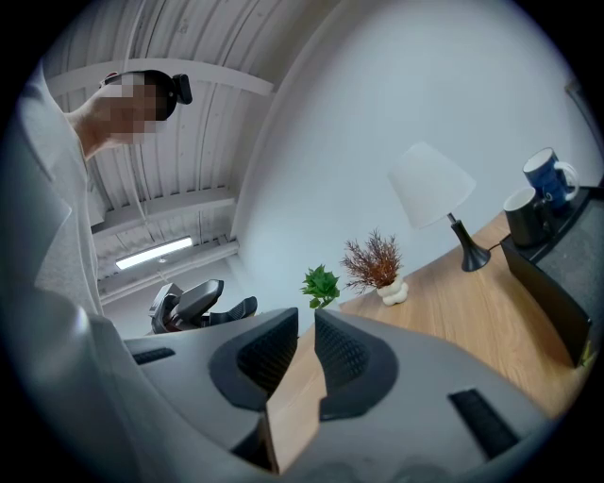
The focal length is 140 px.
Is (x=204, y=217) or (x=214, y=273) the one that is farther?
(x=214, y=273)

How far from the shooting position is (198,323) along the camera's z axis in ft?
0.580

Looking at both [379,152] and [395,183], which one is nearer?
[395,183]

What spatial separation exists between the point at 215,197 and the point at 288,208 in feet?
4.588

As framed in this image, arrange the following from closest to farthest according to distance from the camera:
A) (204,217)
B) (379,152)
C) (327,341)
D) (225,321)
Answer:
1. (327,341)
2. (225,321)
3. (379,152)
4. (204,217)

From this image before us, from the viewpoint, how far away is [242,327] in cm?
6.9

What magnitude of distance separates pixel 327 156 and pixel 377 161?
1.445 feet

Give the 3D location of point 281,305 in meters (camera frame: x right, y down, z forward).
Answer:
(-0.397, 1.272, 2.622)

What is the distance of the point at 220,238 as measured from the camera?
3.526 m

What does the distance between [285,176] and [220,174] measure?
1.326 metres

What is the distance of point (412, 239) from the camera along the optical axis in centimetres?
83.8

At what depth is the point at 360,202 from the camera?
1.043m

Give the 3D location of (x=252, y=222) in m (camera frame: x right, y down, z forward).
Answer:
(-0.850, -0.310, 2.354)

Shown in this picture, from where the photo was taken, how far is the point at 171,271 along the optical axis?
2487 millimetres

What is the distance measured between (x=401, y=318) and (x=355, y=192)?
3.064ft

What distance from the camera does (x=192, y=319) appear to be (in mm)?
164

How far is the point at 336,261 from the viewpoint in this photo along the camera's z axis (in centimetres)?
139.1

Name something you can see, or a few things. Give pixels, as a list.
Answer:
- dark cup (523, 216)
- blue mug (546, 176)
